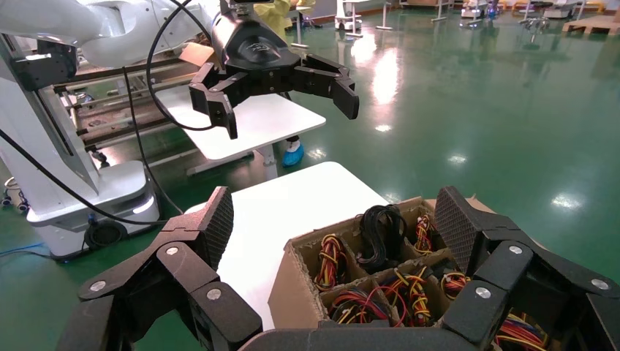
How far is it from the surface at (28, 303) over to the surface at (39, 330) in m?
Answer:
0.20 m.
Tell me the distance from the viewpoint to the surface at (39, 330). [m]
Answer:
1.40 m.
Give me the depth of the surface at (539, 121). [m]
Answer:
2.84 m.
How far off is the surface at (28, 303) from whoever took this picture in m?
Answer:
1.52 m.
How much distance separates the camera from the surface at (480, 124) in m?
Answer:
2.86 m.
